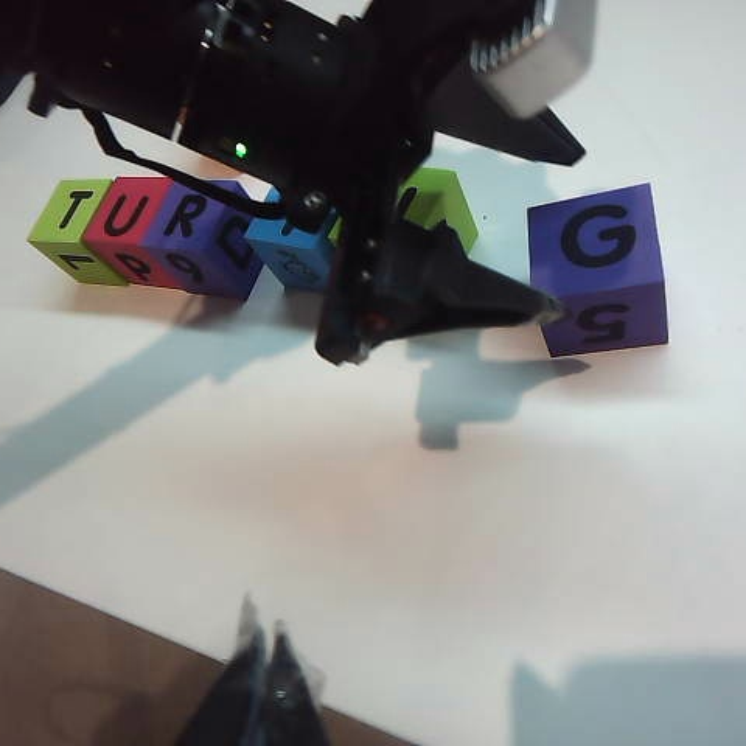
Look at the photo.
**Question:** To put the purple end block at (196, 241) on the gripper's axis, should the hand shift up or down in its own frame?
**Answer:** Down.

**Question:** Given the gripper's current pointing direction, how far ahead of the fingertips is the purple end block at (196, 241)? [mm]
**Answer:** 314 millimetres.

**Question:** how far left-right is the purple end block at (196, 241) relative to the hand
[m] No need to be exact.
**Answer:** 0.07 metres left.

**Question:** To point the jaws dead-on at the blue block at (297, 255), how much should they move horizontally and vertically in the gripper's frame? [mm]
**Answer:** 16 millimetres left; 62 millimetres down.

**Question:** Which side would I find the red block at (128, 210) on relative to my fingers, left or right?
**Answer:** Left.

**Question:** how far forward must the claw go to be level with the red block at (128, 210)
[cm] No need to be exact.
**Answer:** 36 centimetres.

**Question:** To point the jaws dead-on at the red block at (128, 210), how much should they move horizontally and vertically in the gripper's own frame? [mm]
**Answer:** 125 millimetres left; 63 millimetres down.

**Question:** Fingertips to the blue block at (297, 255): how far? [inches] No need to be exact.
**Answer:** 12 inches.

